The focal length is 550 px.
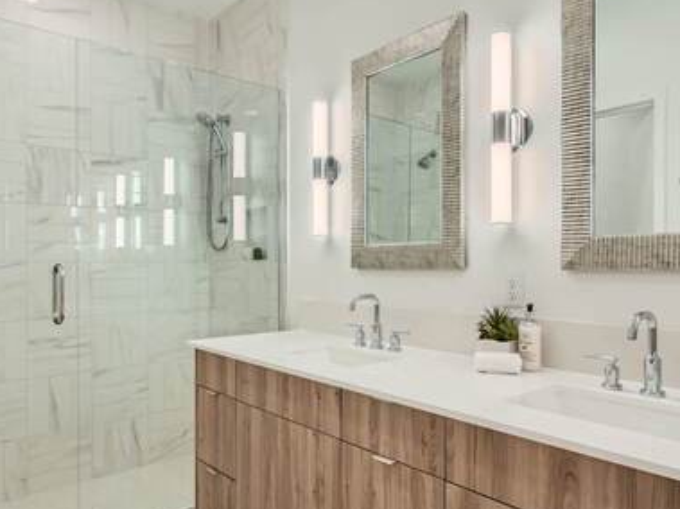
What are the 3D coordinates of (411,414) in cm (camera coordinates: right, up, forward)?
(18, -39, 131)

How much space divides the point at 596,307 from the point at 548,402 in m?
0.32

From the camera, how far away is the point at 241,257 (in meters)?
2.81

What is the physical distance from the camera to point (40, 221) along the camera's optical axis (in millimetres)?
2558

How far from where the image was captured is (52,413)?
8.56 feet

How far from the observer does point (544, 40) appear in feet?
5.38

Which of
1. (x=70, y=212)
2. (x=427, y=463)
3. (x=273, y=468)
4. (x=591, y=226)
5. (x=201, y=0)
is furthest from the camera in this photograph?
(x=201, y=0)

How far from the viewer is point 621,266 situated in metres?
1.42

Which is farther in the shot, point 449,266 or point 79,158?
point 79,158

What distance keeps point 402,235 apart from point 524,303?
2.05 feet

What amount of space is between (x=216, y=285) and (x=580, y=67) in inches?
77.9

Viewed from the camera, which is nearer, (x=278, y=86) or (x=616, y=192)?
(x=616, y=192)

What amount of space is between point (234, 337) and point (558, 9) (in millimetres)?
1783

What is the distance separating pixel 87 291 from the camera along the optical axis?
8.43 feet

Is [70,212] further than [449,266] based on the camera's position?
Yes

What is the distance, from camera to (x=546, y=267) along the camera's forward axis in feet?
5.33

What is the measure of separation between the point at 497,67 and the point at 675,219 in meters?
0.71

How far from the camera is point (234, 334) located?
273cm

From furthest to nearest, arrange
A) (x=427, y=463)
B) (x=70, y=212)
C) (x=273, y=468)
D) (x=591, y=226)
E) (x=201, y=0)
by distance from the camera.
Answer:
(x=201, y=0)
(x=70, y=212)
(x=273, y=468)
(x=591, y=226)
(x=427, y=463)

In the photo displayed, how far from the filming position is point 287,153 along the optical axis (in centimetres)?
275

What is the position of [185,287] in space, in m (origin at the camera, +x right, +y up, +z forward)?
(-0.78, -0.17, 2.83)

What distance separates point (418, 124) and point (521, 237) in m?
0.64

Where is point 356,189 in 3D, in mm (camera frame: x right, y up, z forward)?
(74, 280, 2343)
